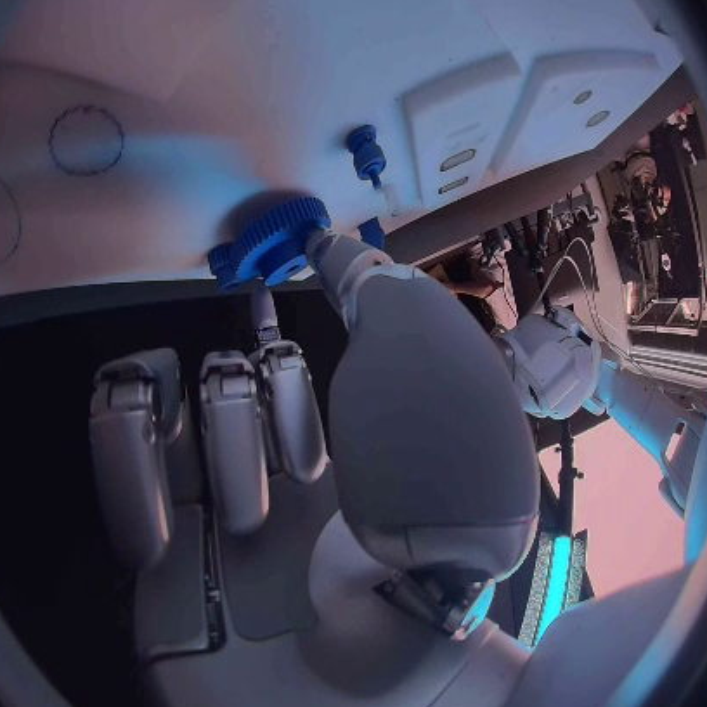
Question: The gear seen at (269, 245) is how far from point (229, 181)? (in centimetres)
Answer: 3.3 cm

Question: Which one is deeper in the image, the gear seen at (269, 245) or point (371, 108)?
Answer: The gear seen at (269, 245)

Question: What is the true 3D distance from point (480, 151) to point (491, 137)? (in centimetres)
Answer: 1.2 cm

Question: Could you estimate how far point (484, 262) is from the camera? (in centimetres)
Answer: 140.9 cm

Question: Checking: how far is point (491, 137) from my camera right now? (in centimetres)
Answer: 9.9 cm

Question: Where along the depth axis is point (480, 151), counting from the camera? (in centimetres)
Answer: 11.1 cm

Question: How far off is point (262, 186) from point (484, 262)? (in centimetres)
Answer: 166.9 cm

Question: If I'm looking through this camera, how far away is point (371, 172)? (in centimetres)
Answer: 8.8 cm

